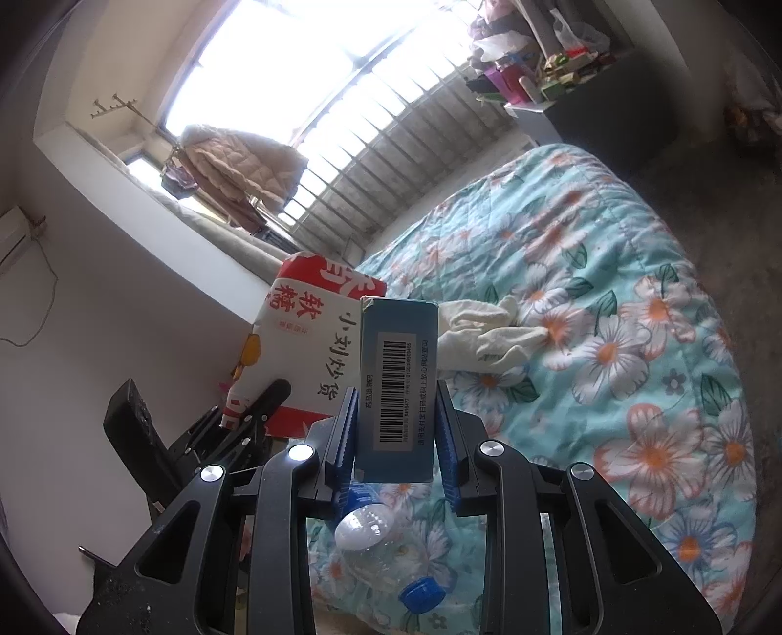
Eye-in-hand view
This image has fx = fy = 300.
How wide is the blue box from the gripper's point of view (cm)?
2.6 centimeters.
Which one is closer to the lens, the white cloth @ (x=479, y=338) or the blue box, in this image?
The blue box.
